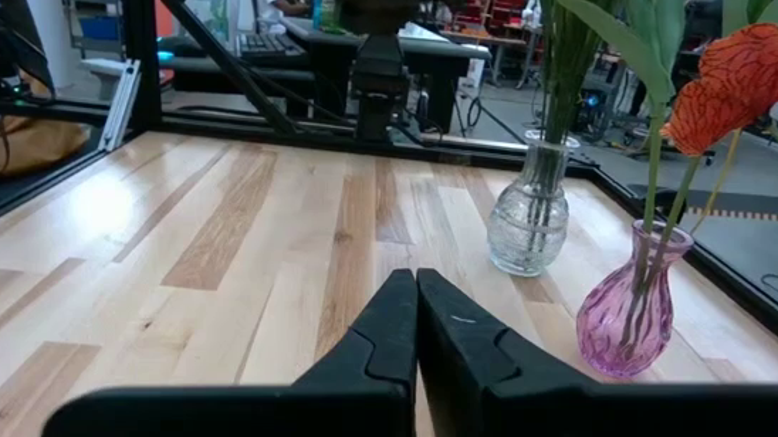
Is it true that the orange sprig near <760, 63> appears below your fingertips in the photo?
No.
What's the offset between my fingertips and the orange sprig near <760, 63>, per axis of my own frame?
170 millimetres to the right, 48 millimetres up, 130 millimetres forward.
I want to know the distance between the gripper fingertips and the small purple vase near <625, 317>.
267 millimetres.
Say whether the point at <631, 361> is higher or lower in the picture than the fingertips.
Lower.
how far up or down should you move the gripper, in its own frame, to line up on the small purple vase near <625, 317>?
121 millimetres down.
